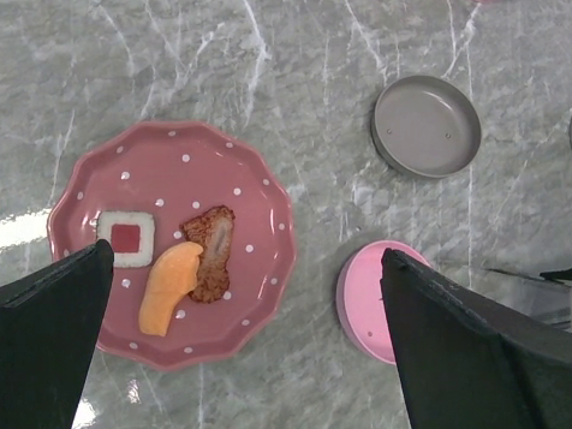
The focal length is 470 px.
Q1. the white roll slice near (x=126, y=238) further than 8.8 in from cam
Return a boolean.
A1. True

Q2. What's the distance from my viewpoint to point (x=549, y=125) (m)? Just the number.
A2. 0.58

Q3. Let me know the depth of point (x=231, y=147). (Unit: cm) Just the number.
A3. 40

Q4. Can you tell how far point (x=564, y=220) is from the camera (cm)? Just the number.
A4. 58

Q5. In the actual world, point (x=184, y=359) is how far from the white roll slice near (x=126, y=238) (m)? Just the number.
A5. 0.10

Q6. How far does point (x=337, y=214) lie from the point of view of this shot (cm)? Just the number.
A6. 45

